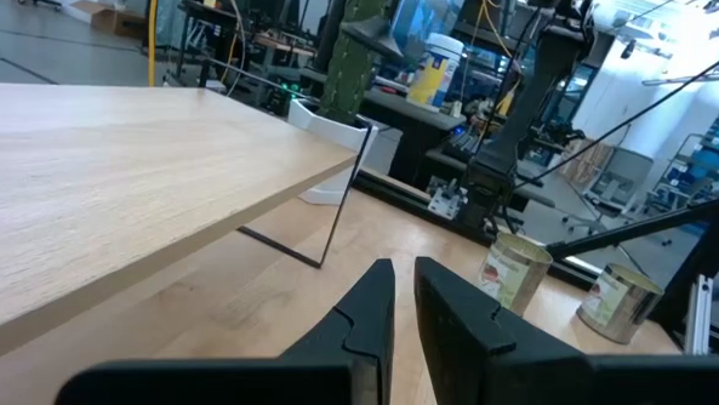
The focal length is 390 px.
depth at the spot at pixel (200, 149) (meters): 0.27
the spot at pixel (93, 0) distance from the spot at pixel (109, 22) (meters): 0.28
closest to lens, the spot at pixel (75, 224) or the spot at pixel (256, 1): spot at pixel (75, 224)
